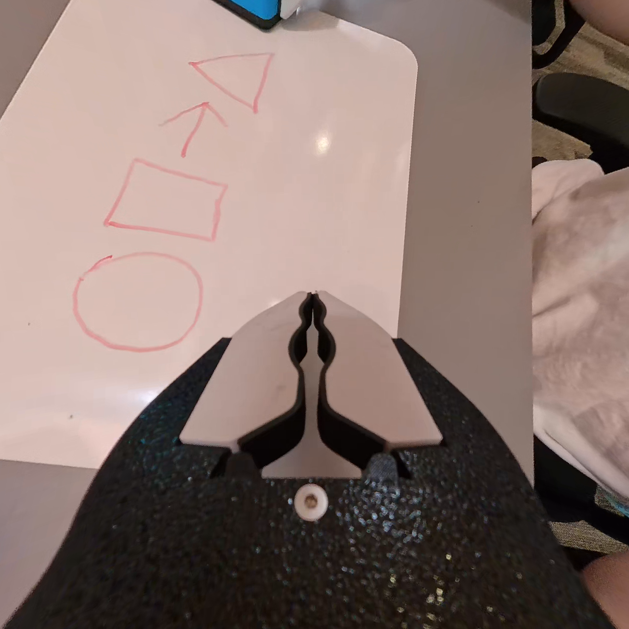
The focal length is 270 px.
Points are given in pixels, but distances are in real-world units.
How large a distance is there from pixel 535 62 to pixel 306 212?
1176mm

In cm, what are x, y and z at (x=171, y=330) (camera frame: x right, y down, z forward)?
(-7.2, 0.8, 13.6)

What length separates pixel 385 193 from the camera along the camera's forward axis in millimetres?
183

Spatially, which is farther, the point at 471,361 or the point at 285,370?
the point at 471,361

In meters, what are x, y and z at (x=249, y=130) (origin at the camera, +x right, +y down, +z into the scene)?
(-0.041, -0.116, 0.173)

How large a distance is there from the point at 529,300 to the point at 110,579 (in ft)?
0.770

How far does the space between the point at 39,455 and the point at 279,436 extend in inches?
4.73

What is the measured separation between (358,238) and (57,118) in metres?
0.181

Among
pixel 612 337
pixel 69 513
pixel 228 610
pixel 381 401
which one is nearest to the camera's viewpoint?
pixel 228 610

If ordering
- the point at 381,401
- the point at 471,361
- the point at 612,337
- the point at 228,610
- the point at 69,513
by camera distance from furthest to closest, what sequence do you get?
1. the point at 612,337
2. the point at 471,361
3. the point at 69,513
4. the point at 381,401
5. the point at 228,610

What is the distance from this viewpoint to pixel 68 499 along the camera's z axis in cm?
11.2

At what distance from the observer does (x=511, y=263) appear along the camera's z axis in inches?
7.51

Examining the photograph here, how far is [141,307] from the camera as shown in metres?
0.136

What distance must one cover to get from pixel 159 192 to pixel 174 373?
100mm

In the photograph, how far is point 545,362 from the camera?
0.219 metres

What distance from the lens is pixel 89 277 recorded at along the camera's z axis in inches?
5.27

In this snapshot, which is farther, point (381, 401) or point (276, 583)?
point (381, 401)

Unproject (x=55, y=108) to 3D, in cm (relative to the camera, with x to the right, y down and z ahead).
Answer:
(-14.3, -11.4, 15.0)

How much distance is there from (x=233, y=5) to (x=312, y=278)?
200 millimetres

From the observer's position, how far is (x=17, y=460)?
0.112 metres

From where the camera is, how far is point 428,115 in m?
0.208

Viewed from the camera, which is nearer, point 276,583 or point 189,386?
point 276,583

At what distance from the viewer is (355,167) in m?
0.183
